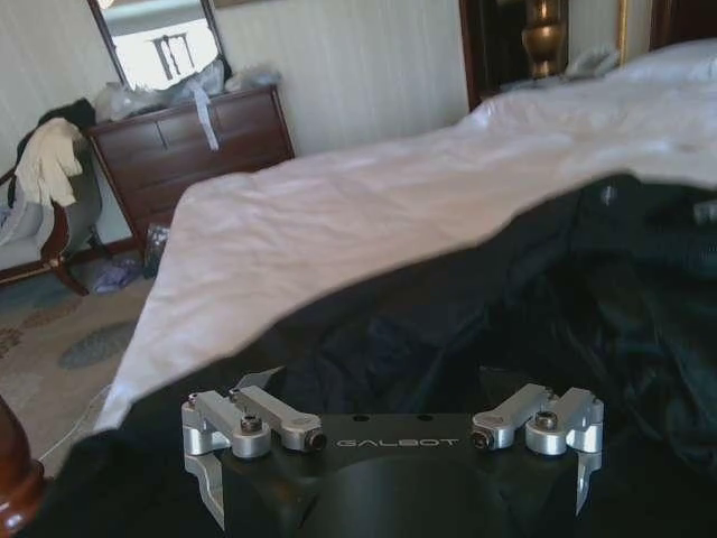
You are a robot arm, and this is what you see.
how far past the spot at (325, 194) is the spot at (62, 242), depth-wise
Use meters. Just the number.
1.46

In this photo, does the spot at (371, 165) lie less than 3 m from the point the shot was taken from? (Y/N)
Y

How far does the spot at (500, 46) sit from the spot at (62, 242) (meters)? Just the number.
3.37

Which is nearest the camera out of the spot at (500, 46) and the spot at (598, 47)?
spot at (598, 47)

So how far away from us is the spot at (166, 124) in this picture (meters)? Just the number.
2.71

